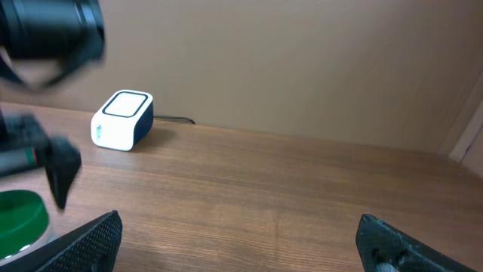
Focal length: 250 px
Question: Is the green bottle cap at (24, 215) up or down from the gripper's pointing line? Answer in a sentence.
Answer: In the gripper frame, the vertical direction toward the green bottle cap at (24, 215) is down.

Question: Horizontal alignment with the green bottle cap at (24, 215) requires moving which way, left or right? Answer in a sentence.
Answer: To reach the green bottle cap at (24, 215), the hand has to go left.

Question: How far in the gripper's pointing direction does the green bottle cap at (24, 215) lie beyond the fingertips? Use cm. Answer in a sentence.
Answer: The fingertips would come level with the green bottle cap at (24, 215) after a forward move of 9.3 cm.

